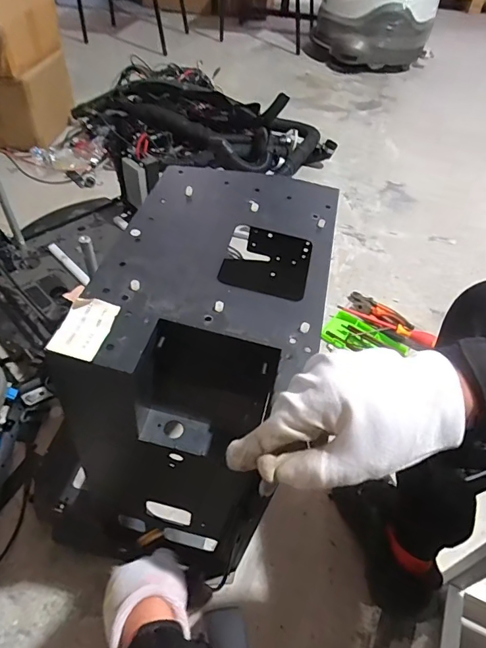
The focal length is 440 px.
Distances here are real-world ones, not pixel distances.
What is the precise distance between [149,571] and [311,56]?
247.4cm

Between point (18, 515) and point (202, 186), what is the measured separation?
0.63 m

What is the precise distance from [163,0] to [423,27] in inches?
50.90

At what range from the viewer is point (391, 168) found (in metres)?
1.60

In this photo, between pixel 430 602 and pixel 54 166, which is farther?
pixel 54 166

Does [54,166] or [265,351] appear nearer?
[265,351]

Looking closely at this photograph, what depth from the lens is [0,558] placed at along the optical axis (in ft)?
2.31

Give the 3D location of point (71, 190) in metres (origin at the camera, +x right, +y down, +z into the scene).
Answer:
(-0.544, -0.423, 1.398)

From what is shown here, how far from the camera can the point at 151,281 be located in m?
0.43

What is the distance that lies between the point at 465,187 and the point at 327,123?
60.6 cm

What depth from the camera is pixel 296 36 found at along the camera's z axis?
7.595ft

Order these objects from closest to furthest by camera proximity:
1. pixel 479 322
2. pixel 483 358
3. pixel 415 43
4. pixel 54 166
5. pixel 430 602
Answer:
pixel 483 358
pixel 479 322
pixel 430 602
pixel 54 166
pixel 415 43

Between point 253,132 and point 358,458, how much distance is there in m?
1.50

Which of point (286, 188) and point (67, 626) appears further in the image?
point (67, 626)

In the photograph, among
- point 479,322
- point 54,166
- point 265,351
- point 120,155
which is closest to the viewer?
point 265,351

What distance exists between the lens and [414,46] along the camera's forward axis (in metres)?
2.14

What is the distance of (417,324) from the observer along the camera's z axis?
1.10 meters

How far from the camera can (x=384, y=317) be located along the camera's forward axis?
107.7 cm

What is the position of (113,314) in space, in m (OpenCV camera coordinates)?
(-0.114, -0.008, 0.387)

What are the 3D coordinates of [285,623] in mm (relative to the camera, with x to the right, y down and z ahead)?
(64, 455, 669)

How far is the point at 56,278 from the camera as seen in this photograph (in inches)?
38.98

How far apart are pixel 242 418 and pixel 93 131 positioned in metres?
1.43

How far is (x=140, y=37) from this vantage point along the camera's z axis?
7.560ft
